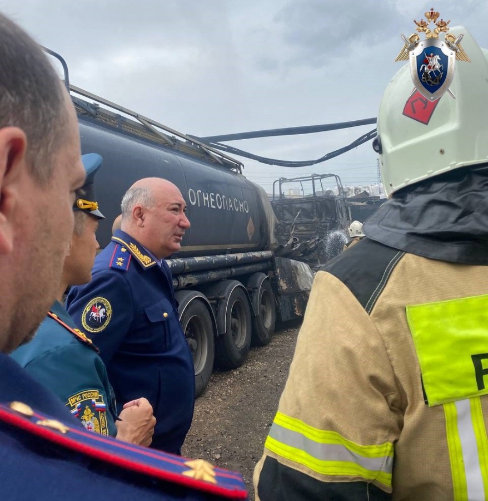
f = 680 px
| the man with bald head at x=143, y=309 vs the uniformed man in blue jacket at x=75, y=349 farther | man with bald head |
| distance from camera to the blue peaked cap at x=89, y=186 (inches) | 79 |
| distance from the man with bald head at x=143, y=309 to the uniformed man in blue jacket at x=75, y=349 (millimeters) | 632 |
